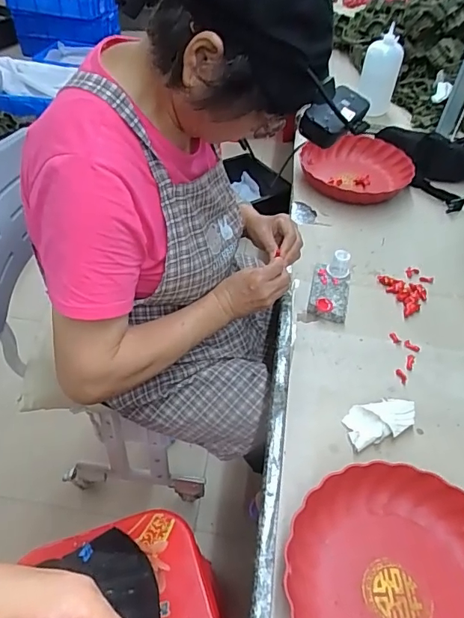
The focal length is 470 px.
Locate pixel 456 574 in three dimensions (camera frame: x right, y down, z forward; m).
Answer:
(0.245, 0.290, 0.522)

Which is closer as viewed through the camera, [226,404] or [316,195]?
[226,404]

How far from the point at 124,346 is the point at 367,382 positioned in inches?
13.84

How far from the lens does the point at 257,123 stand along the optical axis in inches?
22.24

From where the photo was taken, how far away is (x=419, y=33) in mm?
1471

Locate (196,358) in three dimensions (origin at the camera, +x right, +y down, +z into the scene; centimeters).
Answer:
(-6.0, 8.2, 78.2)

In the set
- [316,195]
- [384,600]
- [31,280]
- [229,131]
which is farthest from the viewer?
[31,280]

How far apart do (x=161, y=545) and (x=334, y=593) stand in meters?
0.35

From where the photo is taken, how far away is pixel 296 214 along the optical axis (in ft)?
3.24

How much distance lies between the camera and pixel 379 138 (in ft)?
3.73

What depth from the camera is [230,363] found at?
2.591ft

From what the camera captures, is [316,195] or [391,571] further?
[316,195]

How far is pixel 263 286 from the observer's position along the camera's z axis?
0.69 m

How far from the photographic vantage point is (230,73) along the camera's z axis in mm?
490

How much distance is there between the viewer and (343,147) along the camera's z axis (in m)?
1.15

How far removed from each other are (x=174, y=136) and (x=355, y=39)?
4.575 feet

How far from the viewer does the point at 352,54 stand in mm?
1700

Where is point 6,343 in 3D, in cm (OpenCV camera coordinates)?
(-43.2, 6.5, 89.0)

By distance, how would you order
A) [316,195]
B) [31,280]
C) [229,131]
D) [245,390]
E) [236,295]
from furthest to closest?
[31,280] → [316,195] → [245,390] → [236,295] → [229,131]

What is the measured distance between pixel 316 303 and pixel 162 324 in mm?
264

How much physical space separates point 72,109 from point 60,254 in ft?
0.55

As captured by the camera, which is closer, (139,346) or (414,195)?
(139,346)

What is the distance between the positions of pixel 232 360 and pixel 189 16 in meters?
0.51
